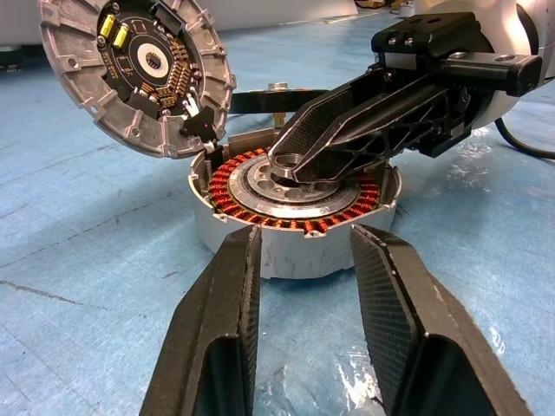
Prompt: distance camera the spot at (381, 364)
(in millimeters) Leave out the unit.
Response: 74

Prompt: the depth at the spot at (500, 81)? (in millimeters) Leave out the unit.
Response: 122

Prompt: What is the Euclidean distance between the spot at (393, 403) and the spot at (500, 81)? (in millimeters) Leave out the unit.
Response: 117

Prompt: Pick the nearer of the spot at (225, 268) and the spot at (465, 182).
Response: spot at (225, 268)

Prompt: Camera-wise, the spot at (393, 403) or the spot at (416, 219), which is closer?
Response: spot at (393, 403)

